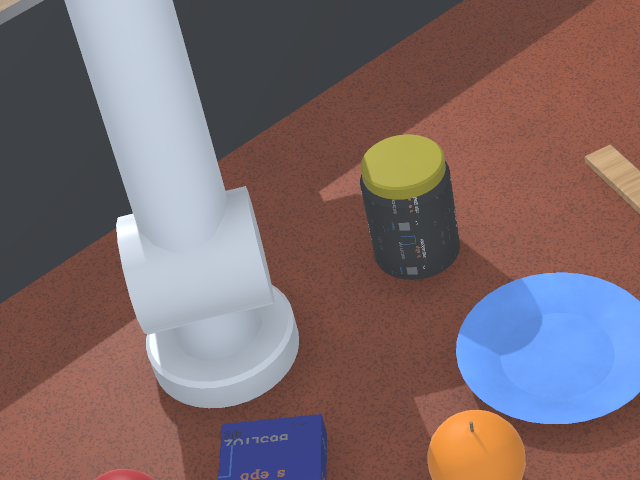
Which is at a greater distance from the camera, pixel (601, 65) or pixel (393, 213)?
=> Pixel (601, 65)
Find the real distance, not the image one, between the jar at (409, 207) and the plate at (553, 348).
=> 173 millimeters
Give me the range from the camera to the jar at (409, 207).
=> 1162 millimeters
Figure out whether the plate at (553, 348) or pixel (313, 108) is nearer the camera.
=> The plate at (553, 348)
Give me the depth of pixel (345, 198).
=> 1330 millimeters
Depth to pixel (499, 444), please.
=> 1002 millimeters
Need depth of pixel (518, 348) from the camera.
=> 1146 millimeters
